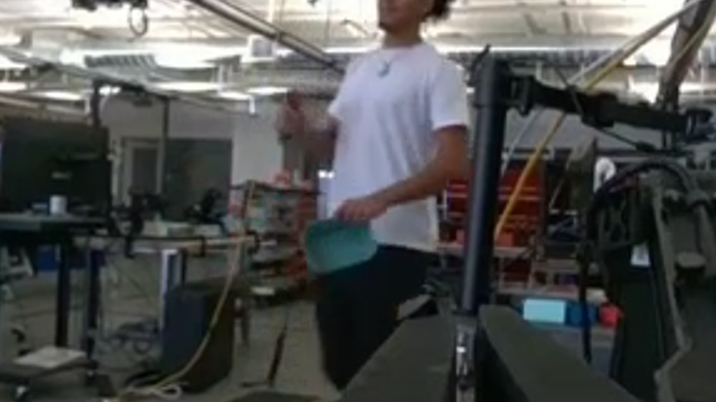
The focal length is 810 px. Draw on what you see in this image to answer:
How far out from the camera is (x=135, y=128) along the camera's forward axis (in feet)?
20.168

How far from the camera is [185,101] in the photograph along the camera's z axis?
618.2 centimetres

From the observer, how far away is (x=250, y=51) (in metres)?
6.105

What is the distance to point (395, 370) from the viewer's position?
82 mm

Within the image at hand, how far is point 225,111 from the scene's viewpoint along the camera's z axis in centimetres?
618.9

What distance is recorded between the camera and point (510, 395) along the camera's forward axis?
0.082 meters

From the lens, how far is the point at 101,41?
6158mm

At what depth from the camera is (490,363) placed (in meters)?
0.091

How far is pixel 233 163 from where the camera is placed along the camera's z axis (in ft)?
20.260
